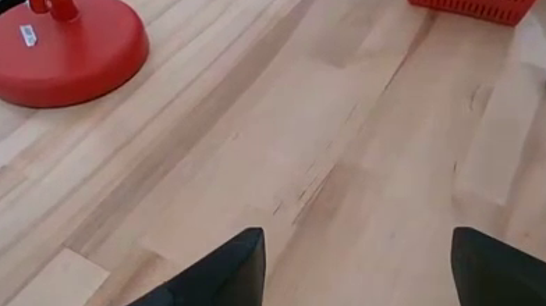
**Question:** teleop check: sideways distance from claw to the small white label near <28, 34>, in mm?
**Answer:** left by 283

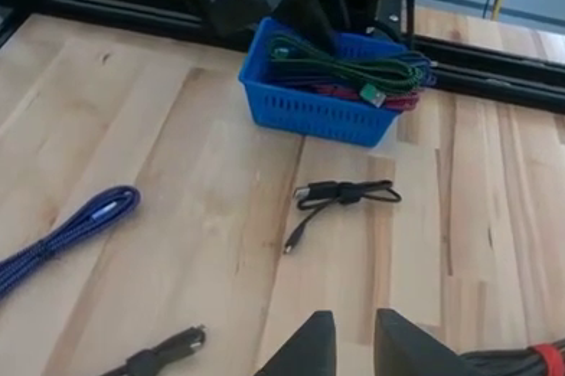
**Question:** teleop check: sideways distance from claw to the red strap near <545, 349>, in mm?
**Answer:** right by 159

